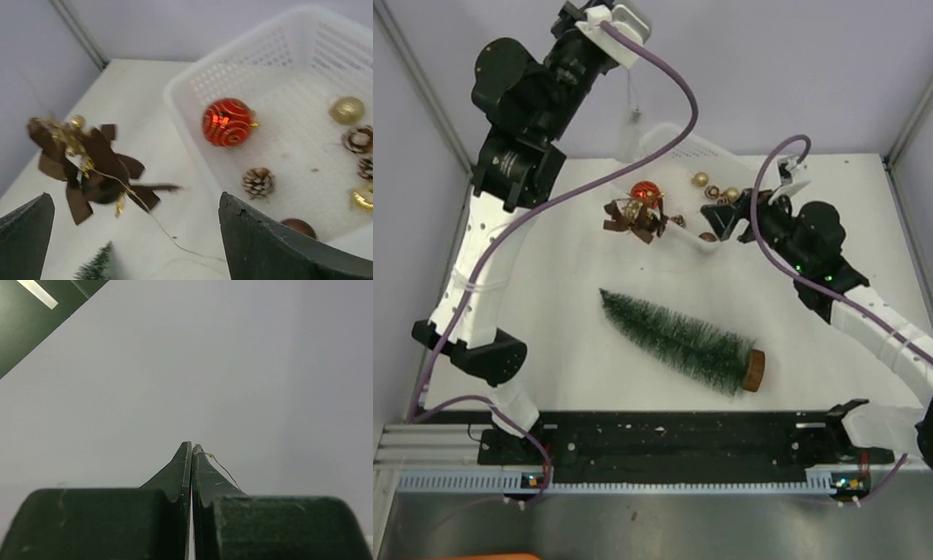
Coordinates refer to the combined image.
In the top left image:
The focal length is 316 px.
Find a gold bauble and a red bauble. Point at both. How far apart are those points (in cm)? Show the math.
Gold bauble: pixel (346, 109), depth ≈ 41.6 cm
Red bauble: pixel (227, 122), depth ≈ 45.3 cm
Difference across the image ≈ 15.2 cm
Depth difference = 45.3 - 41.6 = 3.7 cm
Straight-line distance = √(difference across the image² + depth difference²) = √(15.2² + 3.7²) = 15.6 cm
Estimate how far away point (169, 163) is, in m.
0.55
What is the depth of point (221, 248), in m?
0.42
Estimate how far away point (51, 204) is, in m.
0.15
